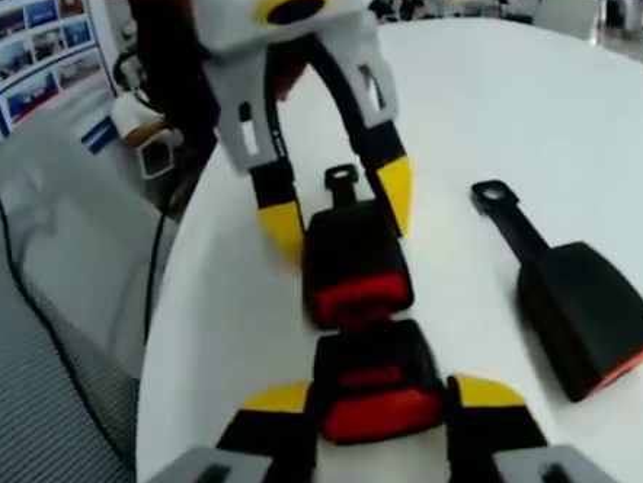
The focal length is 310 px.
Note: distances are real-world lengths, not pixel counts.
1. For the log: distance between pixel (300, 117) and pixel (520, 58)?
approx. 0.471 m
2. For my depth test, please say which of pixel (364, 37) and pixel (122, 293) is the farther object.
pixel (122, 293)
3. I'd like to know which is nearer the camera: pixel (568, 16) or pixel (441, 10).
pixel (568, 16)
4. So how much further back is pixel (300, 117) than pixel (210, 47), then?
approx. 0.284 m
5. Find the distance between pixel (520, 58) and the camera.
approx. 0.444 m
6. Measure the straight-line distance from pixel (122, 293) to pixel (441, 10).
approx. 5.671 m
